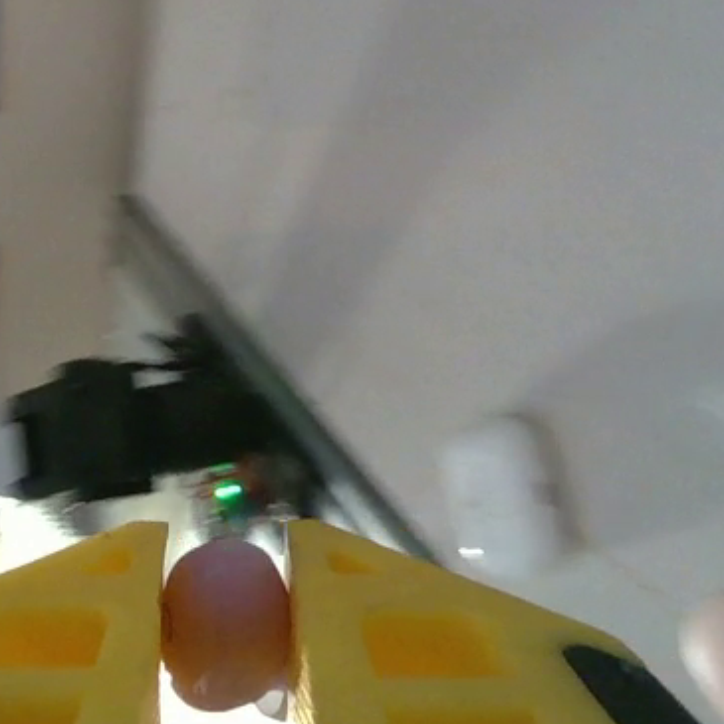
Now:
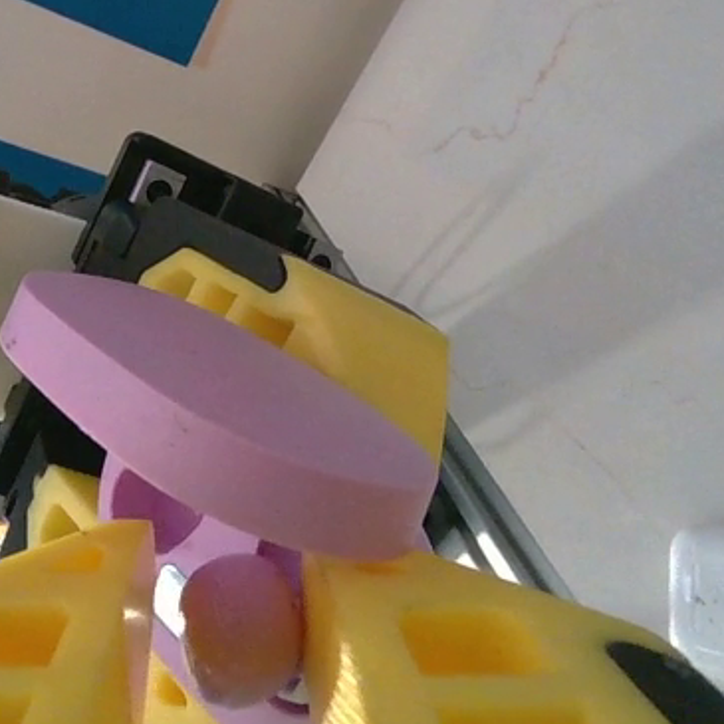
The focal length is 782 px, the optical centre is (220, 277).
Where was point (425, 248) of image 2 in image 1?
[236, 217]
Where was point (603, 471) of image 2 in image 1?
[402, 393]
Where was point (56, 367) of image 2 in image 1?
moved
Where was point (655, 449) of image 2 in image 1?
[430, 359]
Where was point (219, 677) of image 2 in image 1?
moved
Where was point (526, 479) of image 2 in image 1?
[355, 418]
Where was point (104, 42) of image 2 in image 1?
out of view
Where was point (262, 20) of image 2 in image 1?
[46, 45]
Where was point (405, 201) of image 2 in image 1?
[213, 176]
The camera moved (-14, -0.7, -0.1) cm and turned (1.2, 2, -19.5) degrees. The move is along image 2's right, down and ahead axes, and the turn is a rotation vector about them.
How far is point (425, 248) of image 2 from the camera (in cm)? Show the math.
In image 1: (236, 217)
Lens distortion: small
Without the rotation = (236, 217) rotated by (-1.2, -2, 19.5) degrees = (226, 237)
Shift in x = 226 - 425 = -199 px
Pixels from centre = 226 - 220 = 6 px
Depth = (focal length * move right - pixels from centre * move ahead) / shift = (782 * (-14) - 6 * (-0.1)) / (-199) = (-10948 - (-0.6)) / (-199) = -10947.4 / (-199) = 55.0 cm
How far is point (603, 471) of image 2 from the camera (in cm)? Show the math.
In image 1: (402, 393)
Lens distortion: small
Without the rotation = (402, 393) rotated by (-1.2, -2, 19.5) degrees = (323, 458)
Shift in x = 323 - 603 = -280 px
Pixels from centre = 323 - 220 = 103 px
Depth = (focal length * move right - pixels from centre * move ahead) / shift = (782 * (-14) - 103 * (-0.1)) / (-280) = (-10948 - (-10.3)) / (-280) = -10937.7 / (-280) = 39.1 cm
